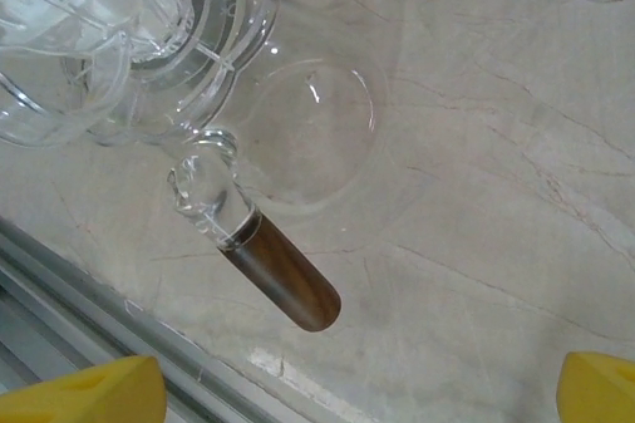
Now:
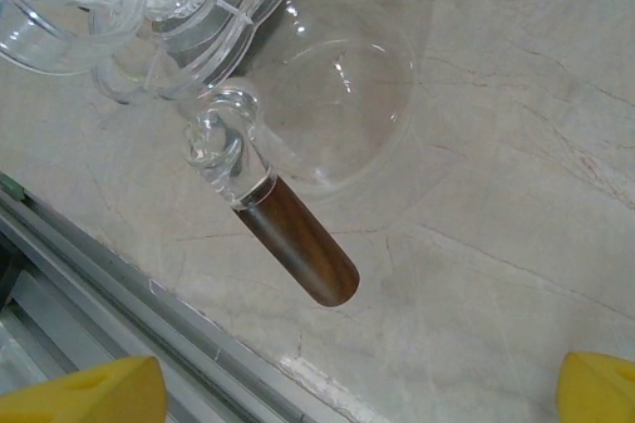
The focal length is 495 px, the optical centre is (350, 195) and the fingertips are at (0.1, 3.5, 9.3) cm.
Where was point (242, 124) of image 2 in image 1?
[225, 163]
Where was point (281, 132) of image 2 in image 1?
[257, 155]
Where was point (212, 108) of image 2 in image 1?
[197, 154]
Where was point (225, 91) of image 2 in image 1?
[206, 131]
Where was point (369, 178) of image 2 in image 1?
[345, 200]
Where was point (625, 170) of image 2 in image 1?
[588, 193]
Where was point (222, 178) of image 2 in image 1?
[207, 221]
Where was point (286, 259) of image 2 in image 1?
[272, 291]
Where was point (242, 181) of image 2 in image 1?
[226, 221]
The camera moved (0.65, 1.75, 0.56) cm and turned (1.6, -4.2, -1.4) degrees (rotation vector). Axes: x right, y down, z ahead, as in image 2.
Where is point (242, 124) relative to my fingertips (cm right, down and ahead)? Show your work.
In image 1: (225, 163)
Lens distortion: small
Corrected for the turn = (225, 163) rotated by (-1.6, 4.2, 1.4) degrees = (264, 175)
Parallax in y = 175 - 124 = 51 px
Pixels from centre = 175 - 195 = -20 px
Depth = (focal length · move down - pixels from centre · move ahead) / parallax = (495 · 1.75 - (-20) · 0.56) / 51 = (866.25 - (-11.2)) / 51 = 877.45 / 51 = 17.2 cm
Right of the camera = (x - centre x) · depth / focal length = (242 - 350) · 17.2 / 495 = -3.8 cm
Down from the camera = (y - centre y) · depth / focal length = (124 - 195) · 17.2 / 495 = -2.5 cm
Offset = (right, down, depth) - fingertips = (-3.8, -2.5, 17.2) - (0.1, 3.5, 9.3) = (-3.9, -6.0, 7.9) cm
Between the fingers? no
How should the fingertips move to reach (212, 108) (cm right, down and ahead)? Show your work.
In image 1: (197, 154)
Lens distortion: small
Corrected for the turn = (197, 154) rotated by (-1.6, 4.2, 1.4) degrees = (237, 165)
Parallax in y = 165 - 108 = 57 px
Pixels from centre = 165 - 195 = -30 px
Depth = (focal length · move down - pixels from centre · move ahead) / parallax = (495 · 1.75 - (-30) · 0.56) / 57 = (866.25 - (-16.8)) / 57 = 883.05 / 57 = 15.5 cm
Right of the camera = (x - centre x) · depth / focal length = (212 - 350) · 15.5 / 495 = -4.3 cm
Down from the camera = (y - centre y) · depth / focal length = (108 - 195) · 15.5 / 495 = -2.7 cm
Offset = (right, down, depth) - fingertips = (-4.3, -2.7, 15.5) - (0.1, 3.5, 9.3) = (-4.4, -6.2, 6.2) cm
Between the fingers? no
